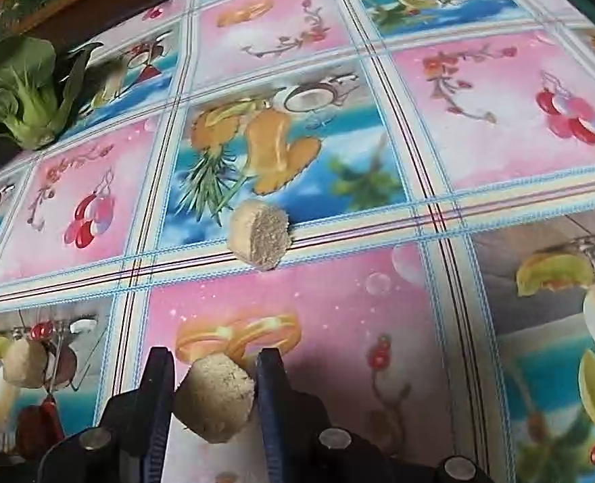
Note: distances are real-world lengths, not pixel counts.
What distance separates the spot at pixel <305, 444> from the spot at pixel <280, 24>? Reply in plain English.
The distance is about 31.2cm.
What distance separates the spot at pixel <546, 328> from the spot at pixel <266, 252>? Reply in plain English.
The distance is about 11.5cm.
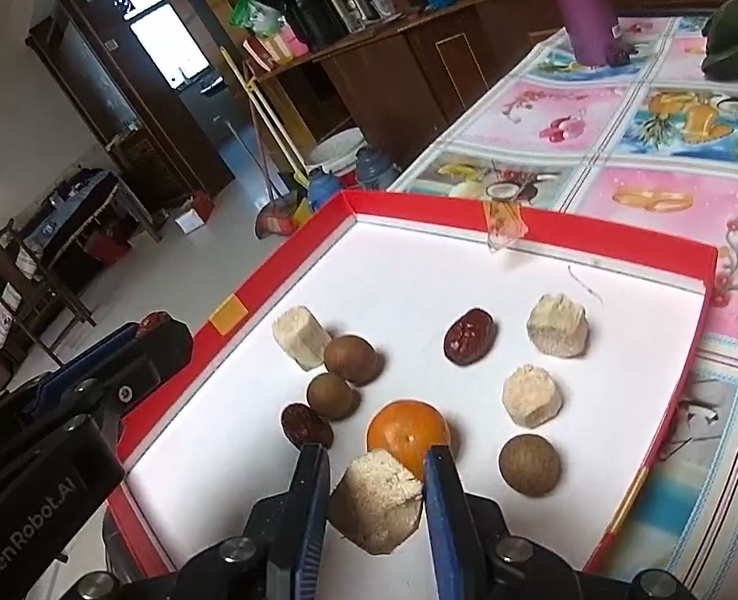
What distance separates the spot at pixel <462, 400> from the spot at pixel <439, 66>? Reply in plain English.
The distance is about 139.8cm.
What distance separates the spot at pixel <365, 345> from the spot at pixel <208, 114>? Reply in plain English.
The distance is about 433.3cm.
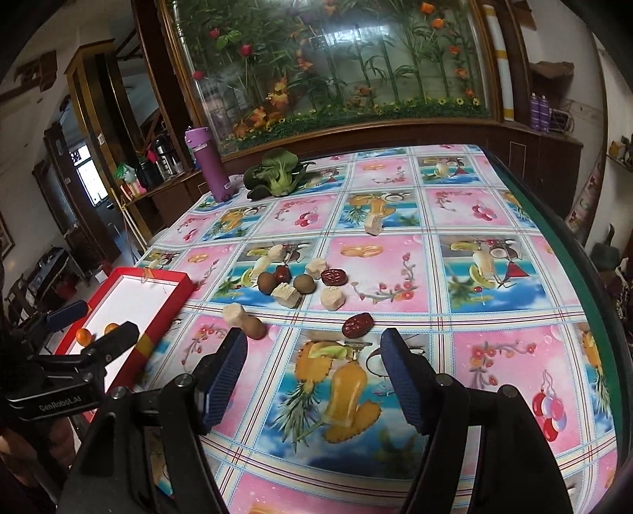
What distance separates the spot at pixel <169, 246> from the spot at pixel <212, 403>? Reply in plain English.
The distance is about 51.2cm.
What distance separates the spot at pixel <308, 240> from the spot at pixel <126, 148>? Reply in plain English.
The distance is about 227.0cm.
